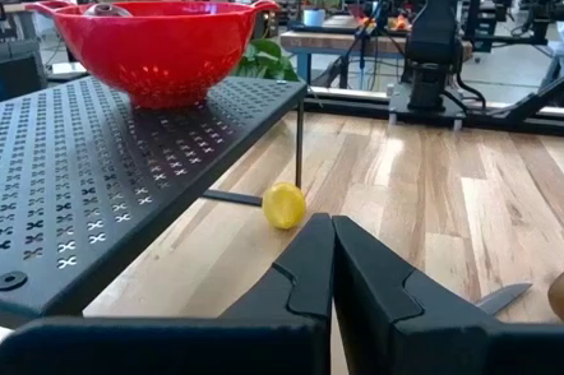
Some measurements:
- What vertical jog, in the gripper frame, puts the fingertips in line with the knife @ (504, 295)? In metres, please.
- Down: 0.149 metres
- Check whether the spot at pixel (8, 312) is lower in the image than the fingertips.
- Yes
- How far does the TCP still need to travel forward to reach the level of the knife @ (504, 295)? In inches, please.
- Approximately 6.9 inches
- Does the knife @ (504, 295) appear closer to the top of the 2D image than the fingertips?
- No
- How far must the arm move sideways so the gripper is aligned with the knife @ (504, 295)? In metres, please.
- Right: 0.156 metres
